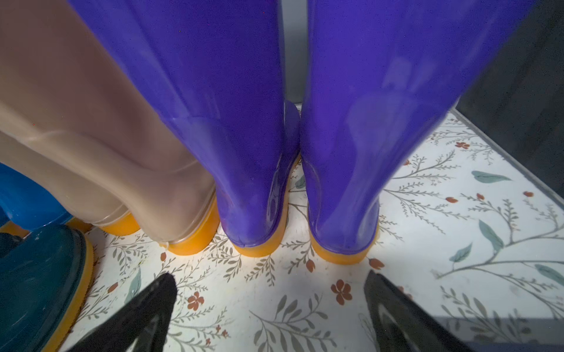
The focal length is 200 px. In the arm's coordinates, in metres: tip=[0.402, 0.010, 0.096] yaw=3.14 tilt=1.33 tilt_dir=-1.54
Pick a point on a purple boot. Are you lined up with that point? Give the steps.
Purple boot: pixel (398, 55)
Spot straight below the gripper: (288, 335)
Gap right in the picture ~ 0.049 m
Gap up in the picture ~ 0.030 m
Picture right, in the arm's axes = (cos(yaw), sin(yaw)) = (cos(3.14), sin(3.14)) = (-1.000, 0.002)
Picture up, in the arm's axes = (-sin(yaw), cos(yaw)) = (-0.002, -1.000)
Move = gap right * picture right + gap up * picture up = 0.049 * (-1.000, 0.002) + 0.030 * (-0.002, -1.000) = (-0.049, -0.030) m
Goal = tip + move = (0.402, 0.010) + (-0.049, -0.030) = (0.353, -0.020) m
Length of the move = sqrt((-0.049)**2 + (-0.030)**2) = 0.057 m
Lined up (within 0.02 m)? 0.057 >= 0.02, so no
